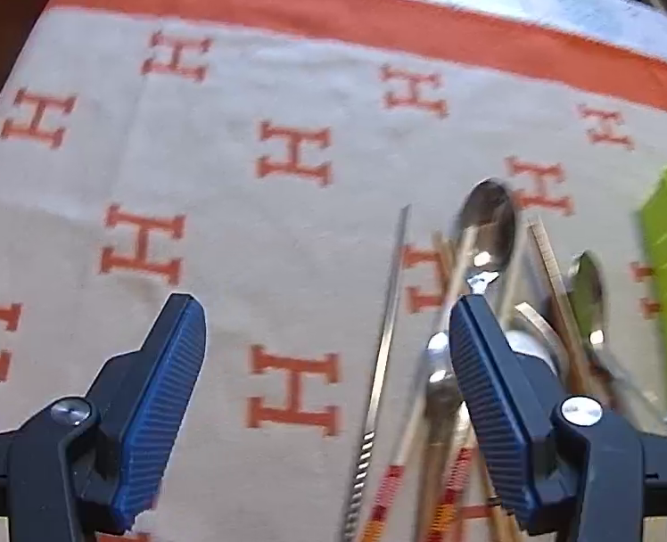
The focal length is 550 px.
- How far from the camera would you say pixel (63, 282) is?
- roughly 27.7 centimetres
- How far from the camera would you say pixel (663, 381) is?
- roughly 32.1 centimetres
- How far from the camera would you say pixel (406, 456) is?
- roughly 27.5 centimetres
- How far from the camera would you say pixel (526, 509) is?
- roughly 7.3 centimetres
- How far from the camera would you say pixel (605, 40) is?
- roughly 47.0 centimetres
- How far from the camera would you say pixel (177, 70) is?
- roughly 35.0 centimetres
